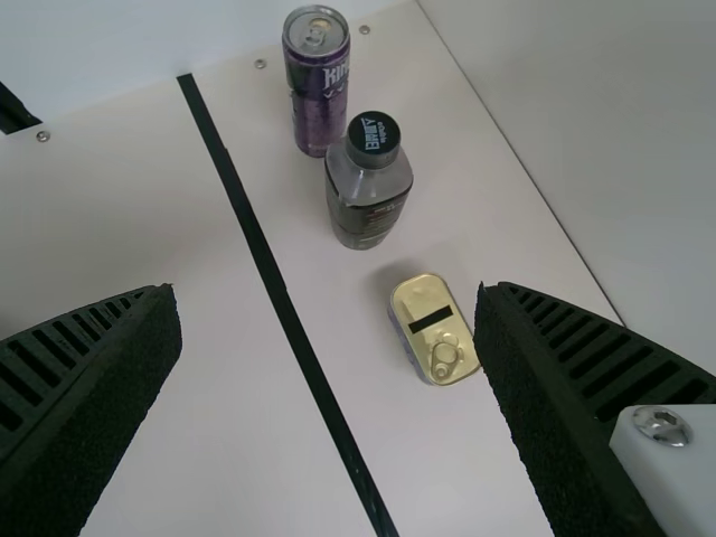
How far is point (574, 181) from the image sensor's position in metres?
0.441

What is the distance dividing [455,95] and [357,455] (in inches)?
16.45

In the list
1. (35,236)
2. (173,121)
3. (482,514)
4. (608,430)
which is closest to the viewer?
(608,430)

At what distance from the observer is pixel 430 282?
40.6cm

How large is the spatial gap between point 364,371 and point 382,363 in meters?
0.019

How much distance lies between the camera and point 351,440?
1.332 ft

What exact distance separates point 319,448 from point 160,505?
0.146m

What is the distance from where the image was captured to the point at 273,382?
0.418 metres

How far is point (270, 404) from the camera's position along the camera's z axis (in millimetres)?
412

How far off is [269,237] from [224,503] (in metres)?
0.253

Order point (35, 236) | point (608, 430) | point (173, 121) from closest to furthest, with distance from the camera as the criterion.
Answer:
point (608, 430) → point (35, 236) → point (173, 121)

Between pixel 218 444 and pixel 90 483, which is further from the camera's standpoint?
pixel 218 444

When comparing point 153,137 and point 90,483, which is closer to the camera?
point 90,483

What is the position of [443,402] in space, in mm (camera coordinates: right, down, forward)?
(81, 129, 421)

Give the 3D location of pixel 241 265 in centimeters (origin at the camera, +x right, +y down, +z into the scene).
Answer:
(-12.1, -0.2, 45.1)

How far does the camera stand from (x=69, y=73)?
452 millimetres

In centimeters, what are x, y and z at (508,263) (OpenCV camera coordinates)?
(15.9, -0.5, 46.7)

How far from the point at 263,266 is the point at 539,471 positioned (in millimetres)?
398

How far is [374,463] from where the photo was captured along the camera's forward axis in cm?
40.1

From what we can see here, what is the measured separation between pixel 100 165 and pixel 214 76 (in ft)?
0.541

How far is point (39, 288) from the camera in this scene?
43.3 cm

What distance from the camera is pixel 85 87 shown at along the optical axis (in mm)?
474

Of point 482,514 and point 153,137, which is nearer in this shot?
point 482,514
